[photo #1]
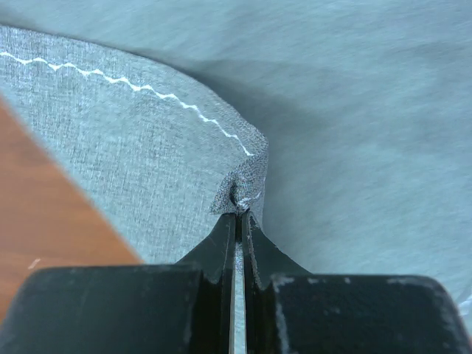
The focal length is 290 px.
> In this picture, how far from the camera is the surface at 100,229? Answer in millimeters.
about 288 millimeters
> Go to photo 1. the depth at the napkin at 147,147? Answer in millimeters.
about 237 millimeters
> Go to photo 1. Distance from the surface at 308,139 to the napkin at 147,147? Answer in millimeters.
about 128 millimeters
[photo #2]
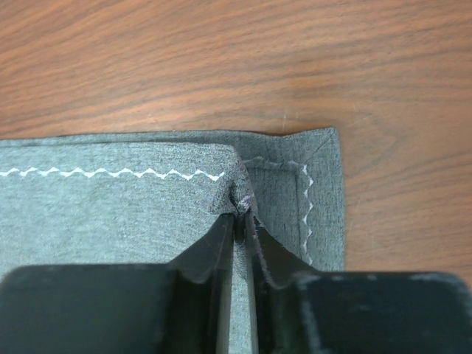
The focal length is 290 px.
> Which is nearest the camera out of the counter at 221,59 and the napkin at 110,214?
the counter
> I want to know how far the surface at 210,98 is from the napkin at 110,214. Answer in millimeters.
about 119 millimeters
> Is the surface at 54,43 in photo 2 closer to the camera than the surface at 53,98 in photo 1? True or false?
true
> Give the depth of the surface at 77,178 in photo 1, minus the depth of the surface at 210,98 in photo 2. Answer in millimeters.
75 millimeters
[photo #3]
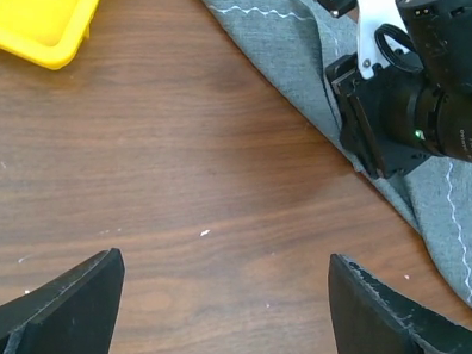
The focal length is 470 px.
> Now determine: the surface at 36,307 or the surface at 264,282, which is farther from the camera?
the surface at 264,282
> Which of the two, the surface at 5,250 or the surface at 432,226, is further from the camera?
the surface at 432,226
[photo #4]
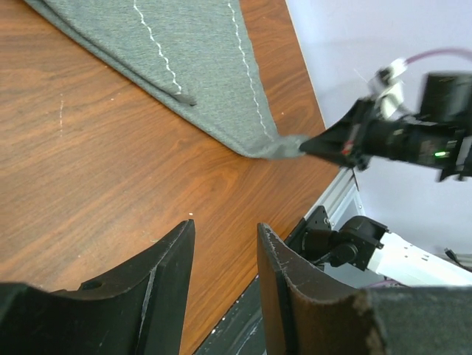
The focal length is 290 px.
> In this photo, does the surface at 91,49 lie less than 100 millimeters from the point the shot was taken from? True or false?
false
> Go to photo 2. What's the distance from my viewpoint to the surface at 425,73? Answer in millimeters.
about 160 millimeters
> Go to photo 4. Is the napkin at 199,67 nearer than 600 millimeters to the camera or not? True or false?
true
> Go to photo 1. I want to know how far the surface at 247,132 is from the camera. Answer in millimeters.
about 204 millimeters
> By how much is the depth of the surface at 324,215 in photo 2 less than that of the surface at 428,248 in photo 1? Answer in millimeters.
41 millimeters
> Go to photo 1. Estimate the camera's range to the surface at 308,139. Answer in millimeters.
about 209 millimeters
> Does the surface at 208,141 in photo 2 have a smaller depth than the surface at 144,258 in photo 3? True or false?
true
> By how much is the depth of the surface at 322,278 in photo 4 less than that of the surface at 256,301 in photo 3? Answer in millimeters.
340 millimeters
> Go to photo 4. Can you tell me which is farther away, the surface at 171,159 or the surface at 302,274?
the surface at 171,159
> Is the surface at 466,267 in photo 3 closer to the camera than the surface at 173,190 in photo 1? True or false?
false
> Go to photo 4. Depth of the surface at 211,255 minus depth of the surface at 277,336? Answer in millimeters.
about 347 millimeters
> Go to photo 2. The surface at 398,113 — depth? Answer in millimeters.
about 167 millimeters
